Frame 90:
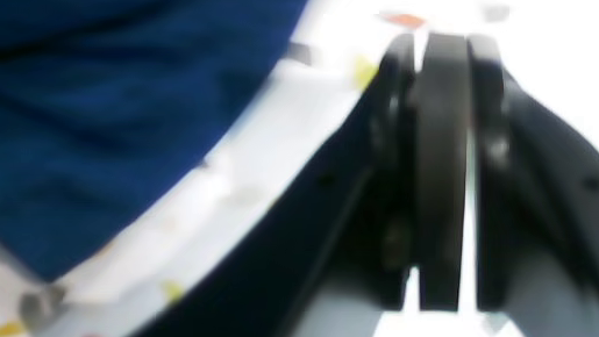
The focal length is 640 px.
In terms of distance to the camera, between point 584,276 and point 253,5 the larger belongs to point 253,5.
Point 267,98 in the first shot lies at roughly 18.2 cm from the camera.
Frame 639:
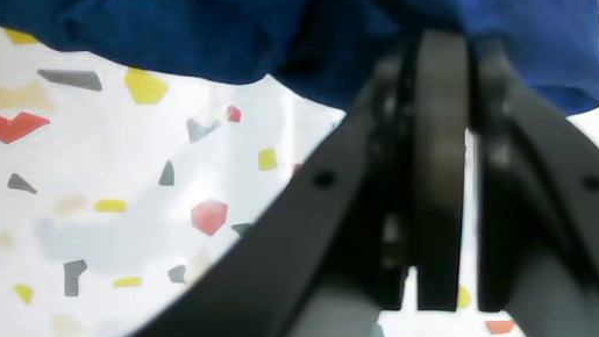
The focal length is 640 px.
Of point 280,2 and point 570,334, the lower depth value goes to point 570,334.
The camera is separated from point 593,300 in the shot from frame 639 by 6.3 cm.
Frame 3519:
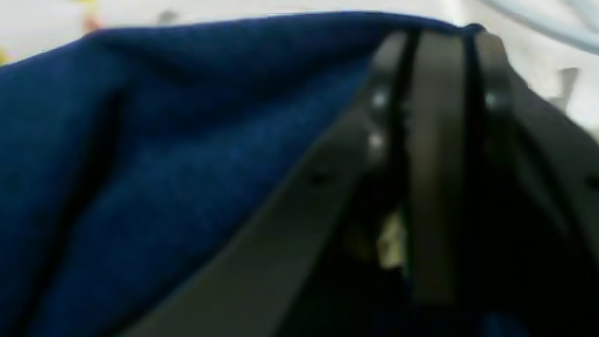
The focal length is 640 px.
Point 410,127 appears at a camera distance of 9.3 cm.
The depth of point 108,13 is 16.9 cm.
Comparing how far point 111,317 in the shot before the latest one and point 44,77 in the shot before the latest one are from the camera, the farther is point 111,317 in the shot before the latest one.
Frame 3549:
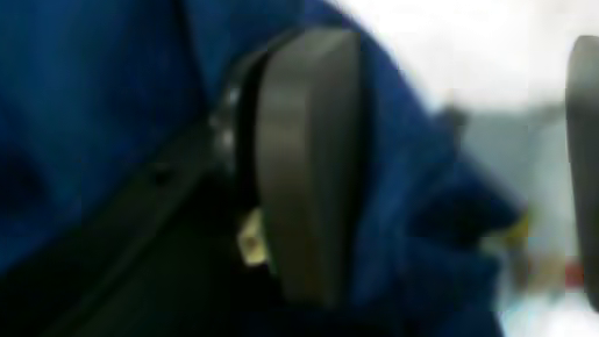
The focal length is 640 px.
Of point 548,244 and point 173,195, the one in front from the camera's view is point 173,195.
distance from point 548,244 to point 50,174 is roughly 8.8 cm
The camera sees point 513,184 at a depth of 11.6 cm.
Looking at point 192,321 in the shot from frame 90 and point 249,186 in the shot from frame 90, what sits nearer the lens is point 192,321 in the shot from frame 90.
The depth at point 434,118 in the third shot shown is 9.0 cm.
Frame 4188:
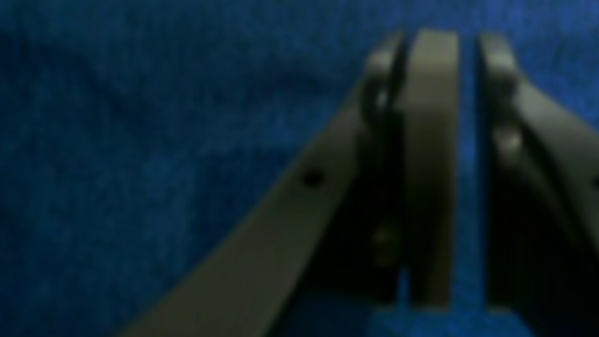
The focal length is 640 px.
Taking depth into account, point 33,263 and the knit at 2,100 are 3.4 cm apart.
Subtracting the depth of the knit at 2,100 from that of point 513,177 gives -6.2 cm.
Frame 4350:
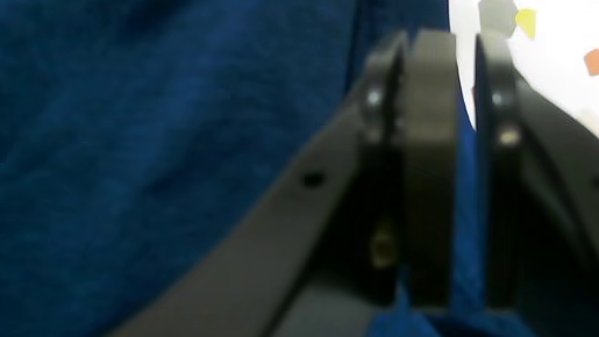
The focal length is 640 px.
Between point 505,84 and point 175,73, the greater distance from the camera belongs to point 175,73.
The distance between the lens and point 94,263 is 18.6 cm.
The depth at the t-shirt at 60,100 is 18.5 cm.
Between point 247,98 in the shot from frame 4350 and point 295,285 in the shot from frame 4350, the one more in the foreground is point 295,285 in the shot from frame 4350.
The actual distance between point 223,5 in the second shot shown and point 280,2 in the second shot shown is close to 1.8 cm.
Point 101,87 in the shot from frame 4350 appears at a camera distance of 18.4 cm.
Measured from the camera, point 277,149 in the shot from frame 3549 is 8.6 cm away.
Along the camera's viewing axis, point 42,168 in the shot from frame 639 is 23.1 cm out.
